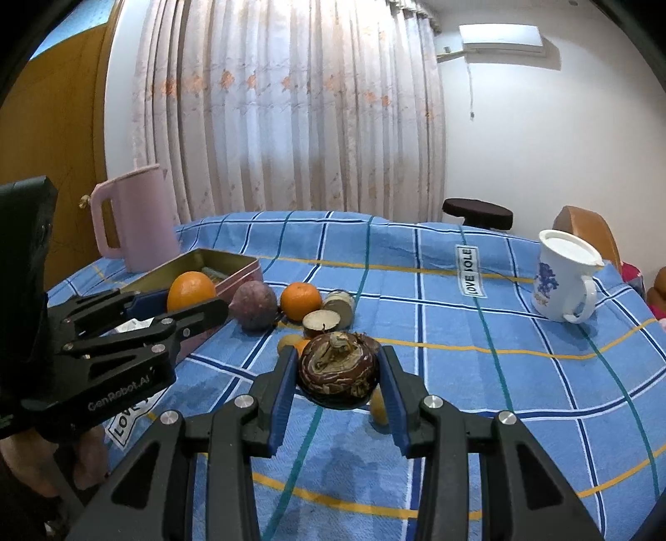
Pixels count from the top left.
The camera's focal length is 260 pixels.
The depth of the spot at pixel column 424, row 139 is 6.0 ft.
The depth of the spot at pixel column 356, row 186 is 5.0 ft.
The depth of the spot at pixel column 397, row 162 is 5.8 ft.
